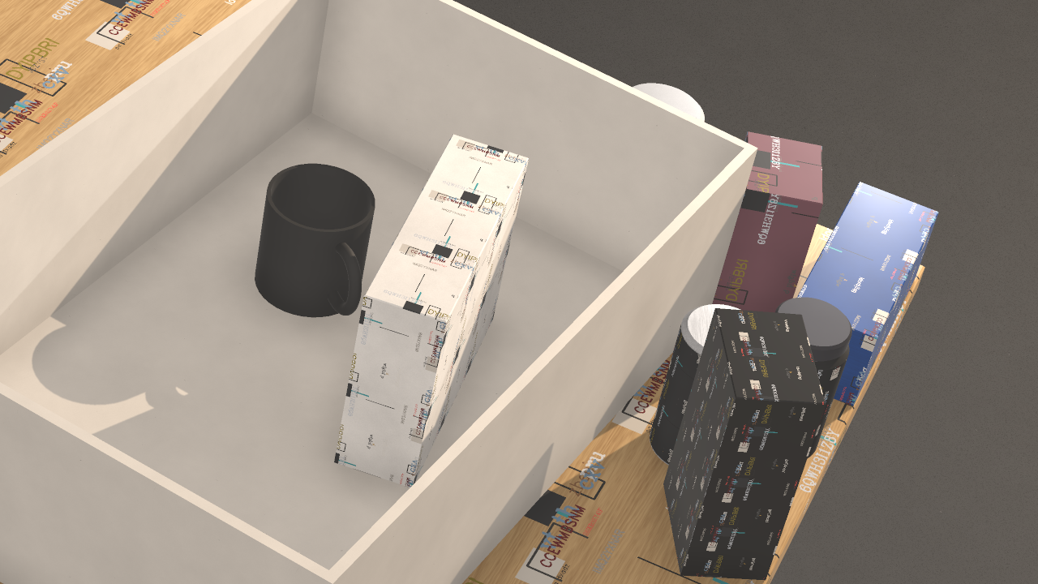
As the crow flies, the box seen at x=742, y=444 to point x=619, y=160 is 0.4 m.
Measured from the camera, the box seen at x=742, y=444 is 1.8 m away.
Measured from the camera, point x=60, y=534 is 1.7 m away.
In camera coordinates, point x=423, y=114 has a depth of 2.1 m.
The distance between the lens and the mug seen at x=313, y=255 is 2.0 m.
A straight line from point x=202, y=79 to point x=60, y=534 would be 0.5 m long.
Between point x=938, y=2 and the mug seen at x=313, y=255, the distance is 2.3 m.
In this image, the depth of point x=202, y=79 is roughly 2.0 m.
